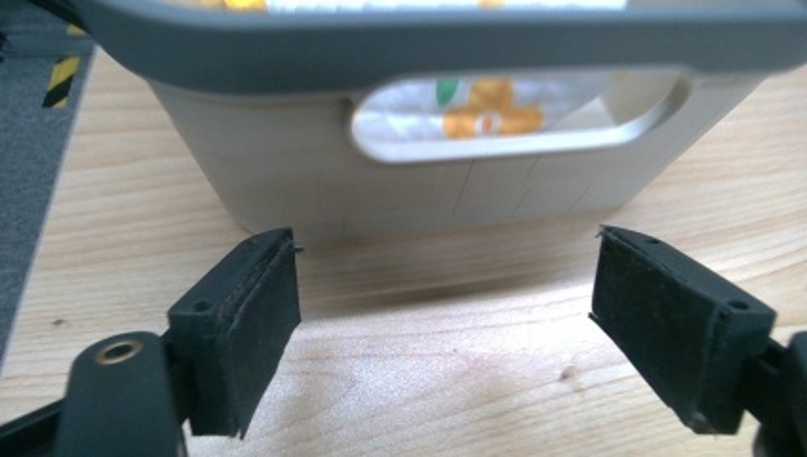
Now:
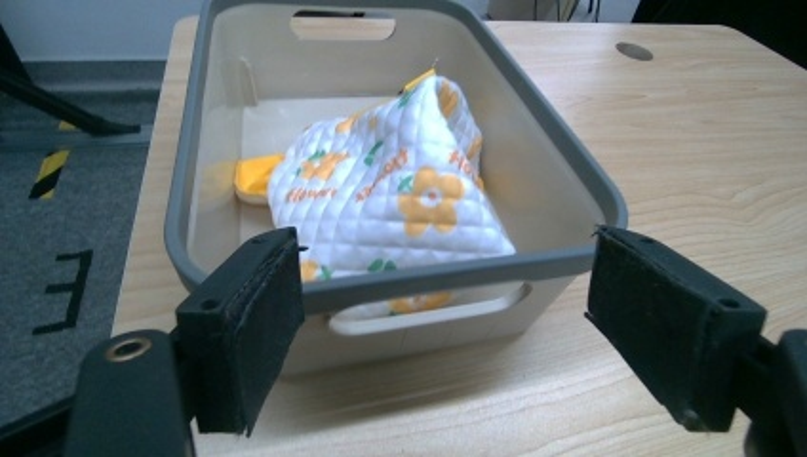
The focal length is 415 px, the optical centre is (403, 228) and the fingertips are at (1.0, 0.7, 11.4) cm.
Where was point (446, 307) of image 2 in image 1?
[534, 134]
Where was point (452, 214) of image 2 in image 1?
out of view
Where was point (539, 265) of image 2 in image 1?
[721, 34]
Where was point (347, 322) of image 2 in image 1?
[380, 143]
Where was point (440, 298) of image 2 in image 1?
[524, 123]
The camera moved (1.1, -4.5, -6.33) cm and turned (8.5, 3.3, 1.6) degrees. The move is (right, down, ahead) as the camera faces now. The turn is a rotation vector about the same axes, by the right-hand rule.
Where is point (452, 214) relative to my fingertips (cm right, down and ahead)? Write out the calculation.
Same point in image 1: out of view, so can't triangulate
Depth by eye ≈ 17.8 cm
Right of the camera = (x − centre x) × depth / focal length = (452 − 403) × 17.8 / 415 = 2.1 cm
Down from the camera = (y − centre y) × depth / focal length = (214 − 228) × 17.8 / 415 = -0.6 cm
Offset = (right, down, depth) − fingertips = (2.1, -0.6, 17.8) − (1.0, 0.7, 11.4) = (1.1, -1.3, 6.4) cm
Would the fingertips close on that exact spot? no
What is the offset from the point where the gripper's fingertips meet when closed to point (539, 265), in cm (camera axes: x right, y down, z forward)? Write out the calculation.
Same point in image 1: (721, 34)
Lens distortion: small
With the camera's turn undone = (721, 34) rotated by (-8.5, -3.3, -1.6) degrees = (665, 103)
Shift in y = 103 − 265 = -162 px
Pixels from centre = 103 − 228 = -125 px
Depth = (focal length × move down − pixels from centre × move ahead) / shift = (415 × (-4.5) − (-125) × (-6.33)) / (-162) = (-1867.5 − 791.25) / (-162) = -2658.75 / (-162) = 16.4 cm
Right of the camera = (x − centre x) × depth / focal length = (539 − 403) × 16.4 / 415 = 5.4 cm
Down from the camera = (y − centre y) × depth / focal length = (265 − 228) × 16.4 / 415 = 1.5 cm
Offset = (right, down, depth) − fingertips = (5.4, 1.5, 16.4) − (1.0, 0.7, 11.4) = (4.4, 0.8, 5.0) cm
Would the fingertips close on that exact spot? no
